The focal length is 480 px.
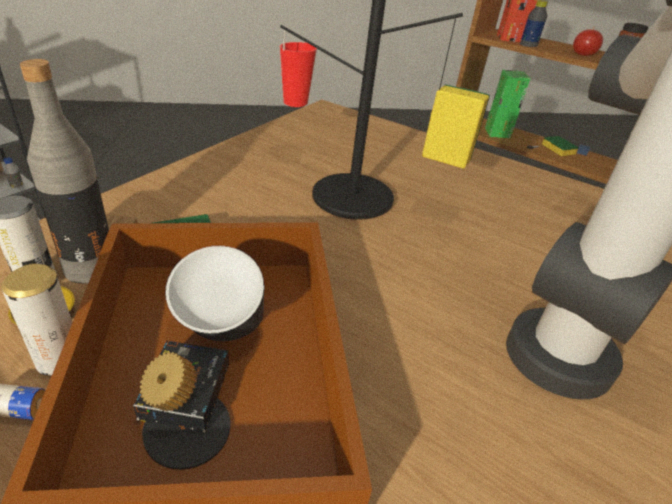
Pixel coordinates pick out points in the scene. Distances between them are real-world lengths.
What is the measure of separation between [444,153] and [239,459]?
0.556 metres

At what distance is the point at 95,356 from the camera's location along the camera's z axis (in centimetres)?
55.5

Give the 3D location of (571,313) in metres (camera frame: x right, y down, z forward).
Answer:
(0.264, 0.070, 0.574)

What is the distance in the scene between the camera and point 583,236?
54.6 cm

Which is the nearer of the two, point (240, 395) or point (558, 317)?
point (240, 395)

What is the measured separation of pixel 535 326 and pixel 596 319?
0.108 meters

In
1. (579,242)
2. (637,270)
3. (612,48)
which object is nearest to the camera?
(637,270)

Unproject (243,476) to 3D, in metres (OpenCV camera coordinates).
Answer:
(-0.093, 0.225, 0.477)

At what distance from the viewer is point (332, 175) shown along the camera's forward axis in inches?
38.20

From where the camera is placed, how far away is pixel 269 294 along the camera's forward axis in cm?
69.2

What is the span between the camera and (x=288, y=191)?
36.73 inches

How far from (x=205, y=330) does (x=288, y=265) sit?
22.9 centimetres

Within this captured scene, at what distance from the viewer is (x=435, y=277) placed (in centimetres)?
76.6

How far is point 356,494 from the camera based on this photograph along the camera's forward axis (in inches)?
16.25

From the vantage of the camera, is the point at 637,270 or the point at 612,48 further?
the point at 612,48

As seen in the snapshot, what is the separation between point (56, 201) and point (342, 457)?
464mm

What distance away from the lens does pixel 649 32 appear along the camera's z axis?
58.0cm
